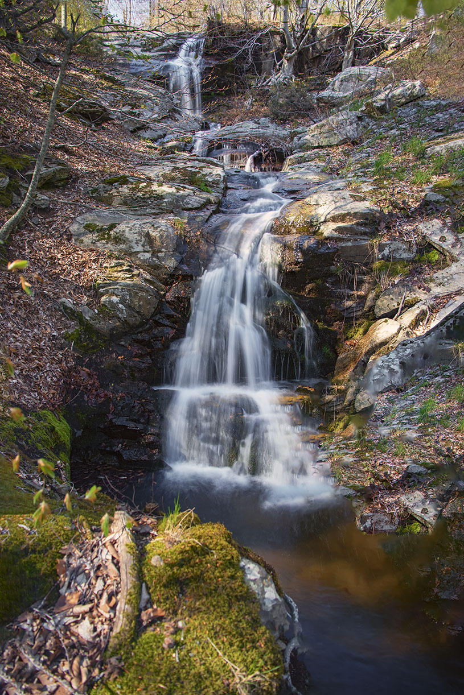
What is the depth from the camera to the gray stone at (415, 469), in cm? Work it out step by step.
Opposite edges: (406, 469), (428, 471)
True size across the line of sight ≈ 28.3 cm
Apparent size = √((428 − 406)² + (471 − 469)²) = 22 px
Focal length ≈ 390 px
Distance from the camera = focal length × true size / apparent size = 390 × 28.3 / 22 = 501.7 cm
